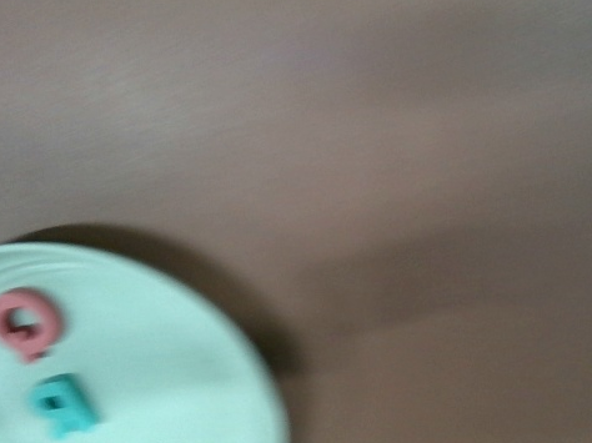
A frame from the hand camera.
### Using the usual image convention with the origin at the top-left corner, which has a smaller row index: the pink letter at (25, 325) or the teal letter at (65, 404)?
the pink letter

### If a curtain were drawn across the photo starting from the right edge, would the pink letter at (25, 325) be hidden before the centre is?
no

